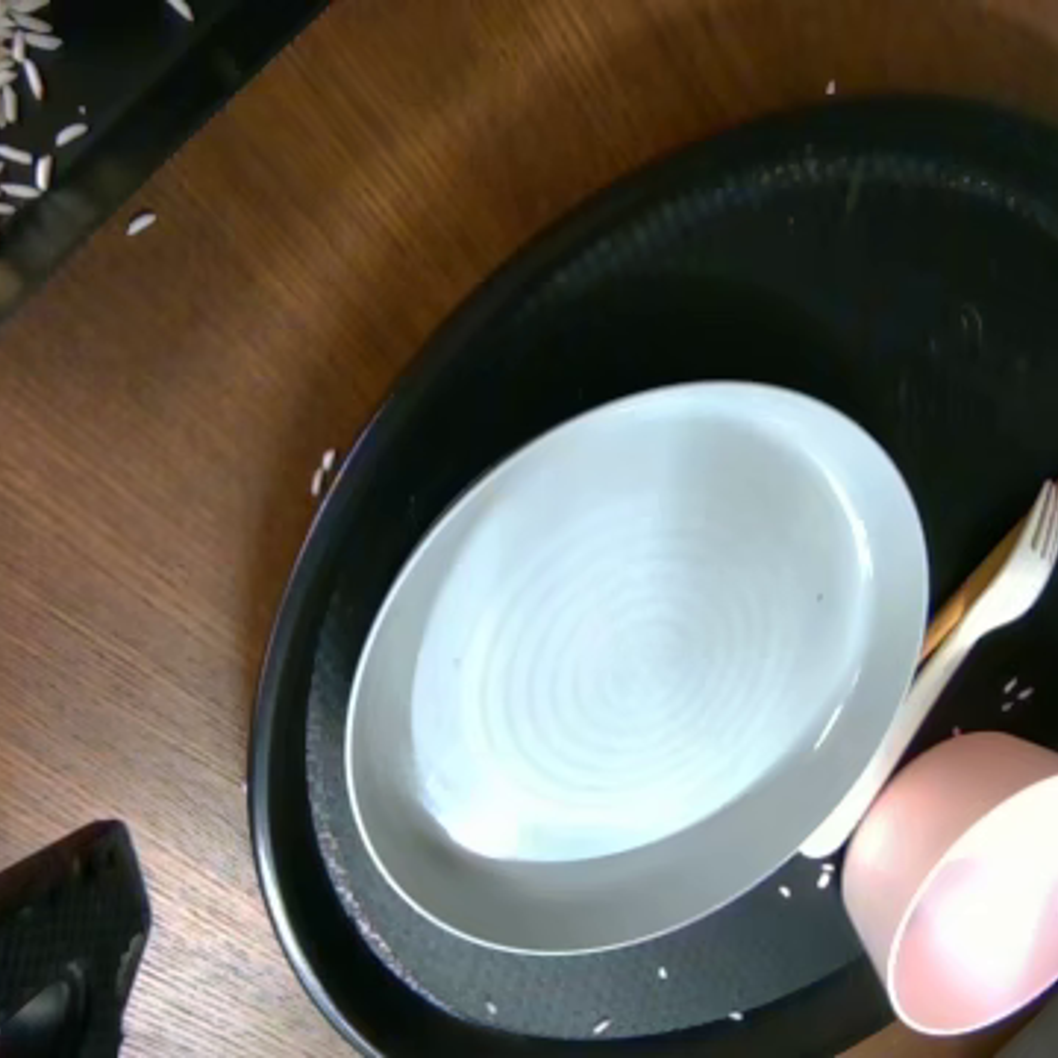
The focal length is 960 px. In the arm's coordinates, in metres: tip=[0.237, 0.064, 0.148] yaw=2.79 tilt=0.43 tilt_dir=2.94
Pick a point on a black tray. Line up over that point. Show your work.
Black tray: at (889, 254)
Spot straight below the gripper: (354, 456)
Gap right in the image ≈ 0.157 m
Gap up in the image ≈ 0.036 m
Image right, in the arm's axes = (cos(yaw), sin(yaw)) = (cos(2.79), sin(2.79)) = (-0.939, 0.344)
Image up, in the arm's axes = (-sin(yaw), cos(yaw)) = (-0.344, -0.939)
Move = gap right * image right + gap up * image up = 0.157 * (-0.939, 0.344) + 0.036 * (-0.344, -0.939) = (-0.160, 0.020) m
Goal = tip + move = (0.237, 0.064) + (-0.160, 0.020) = (0.077, 0.084) m
Length of the move = sqrt((-0.160)^2 + 0.020^2) = 0.161 m
Already lined up (within 0.02 m)? 0.161 >= 0.02, so no
